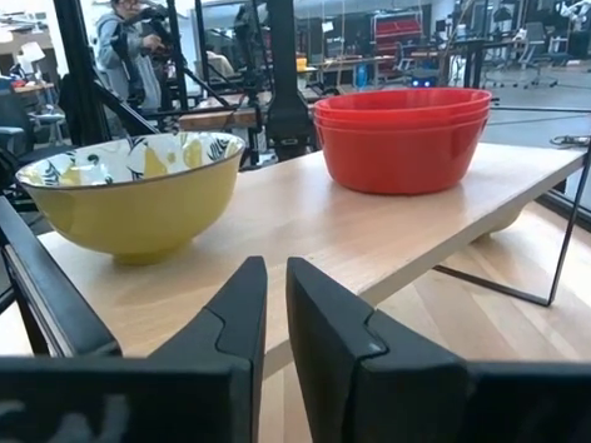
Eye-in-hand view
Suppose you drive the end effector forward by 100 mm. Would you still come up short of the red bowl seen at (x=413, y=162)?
yes
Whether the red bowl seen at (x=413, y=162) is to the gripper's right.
yes
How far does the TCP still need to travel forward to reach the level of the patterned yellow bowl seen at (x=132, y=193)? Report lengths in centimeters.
about 6.4 cm
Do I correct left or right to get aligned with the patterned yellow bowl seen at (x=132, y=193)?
left
